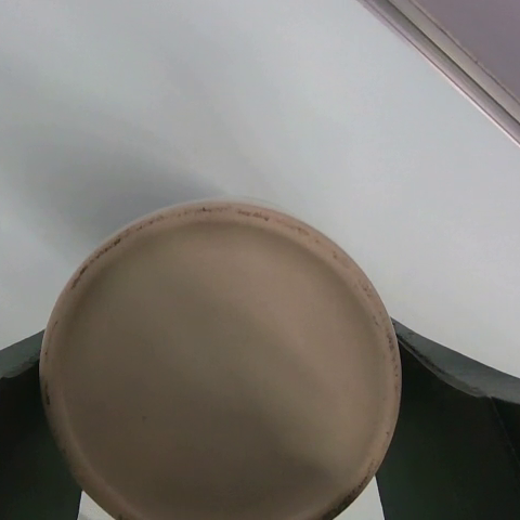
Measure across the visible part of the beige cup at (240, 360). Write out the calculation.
True size: about 7.3 cm
Edges: (41, 360), (399, 360)
Size in pixels = 399 - 41 = 358 px
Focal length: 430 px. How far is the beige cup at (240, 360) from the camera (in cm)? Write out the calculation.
Distance = focal length * true size / size in pixels = 430 * 7.3 / 358 = 8.8 cm
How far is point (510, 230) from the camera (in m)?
0.292
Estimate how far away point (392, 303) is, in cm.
29.2
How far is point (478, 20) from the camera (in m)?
0.271
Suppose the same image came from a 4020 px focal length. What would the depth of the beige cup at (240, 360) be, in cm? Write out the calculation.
Distance = focal length * true size / size in pixels = 4020 * 7.3 / 358 = 82.0 cm
